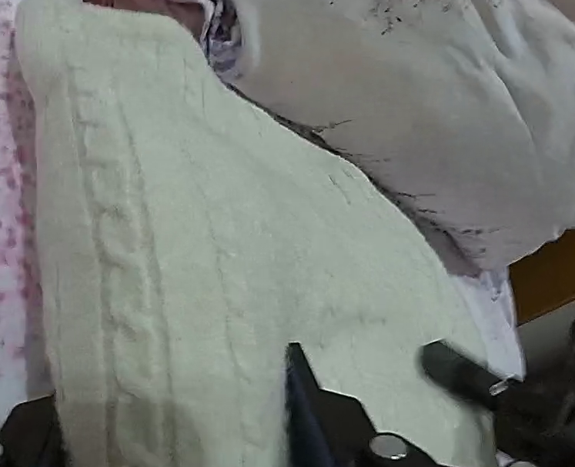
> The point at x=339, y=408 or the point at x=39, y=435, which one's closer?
The point at x=39, y=435.
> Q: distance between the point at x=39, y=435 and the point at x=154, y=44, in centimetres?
13.3 cm.
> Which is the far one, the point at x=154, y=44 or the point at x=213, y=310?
The point at x=154, y=44.
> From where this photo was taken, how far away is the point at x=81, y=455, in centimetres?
7.8 cm.
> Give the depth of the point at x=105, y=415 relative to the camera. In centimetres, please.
8.0 cm.
